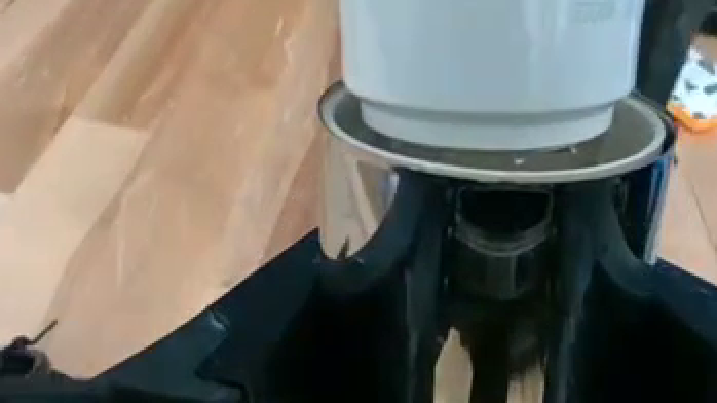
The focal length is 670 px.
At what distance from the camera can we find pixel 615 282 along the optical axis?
0.068 m

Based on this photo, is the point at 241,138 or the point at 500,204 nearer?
the point at 500,204

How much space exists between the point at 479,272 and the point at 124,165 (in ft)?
0.863

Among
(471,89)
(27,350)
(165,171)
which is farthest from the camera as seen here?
(165,171)

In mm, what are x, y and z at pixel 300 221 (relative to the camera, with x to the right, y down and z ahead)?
(-25, 8, 294)

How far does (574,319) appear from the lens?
0.221 feet

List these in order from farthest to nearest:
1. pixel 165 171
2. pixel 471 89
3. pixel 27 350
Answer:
pixel 165 171
pixel 27 350
pixel 471 89

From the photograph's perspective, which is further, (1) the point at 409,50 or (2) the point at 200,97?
(2) the point at 200,97

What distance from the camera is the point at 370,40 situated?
6.6 cm

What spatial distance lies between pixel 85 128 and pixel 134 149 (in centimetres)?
2.7

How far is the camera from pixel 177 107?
0.334 m

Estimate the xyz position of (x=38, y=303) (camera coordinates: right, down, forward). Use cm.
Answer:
(-11.5, 3.6, 24.7)

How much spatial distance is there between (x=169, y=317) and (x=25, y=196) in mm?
87

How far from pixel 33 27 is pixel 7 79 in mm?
49

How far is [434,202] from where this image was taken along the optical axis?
2.55 inches

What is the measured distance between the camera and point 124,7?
392 mm

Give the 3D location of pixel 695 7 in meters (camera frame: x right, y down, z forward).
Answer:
(0.098, -0.056, 0.185)

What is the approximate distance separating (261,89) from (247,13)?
0.078m

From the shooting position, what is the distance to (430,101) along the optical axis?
6.4 centimetres

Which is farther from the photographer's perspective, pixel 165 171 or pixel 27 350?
pixel 165 171

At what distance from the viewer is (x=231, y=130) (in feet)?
1.080

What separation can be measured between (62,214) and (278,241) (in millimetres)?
88

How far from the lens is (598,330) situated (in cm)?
6.9
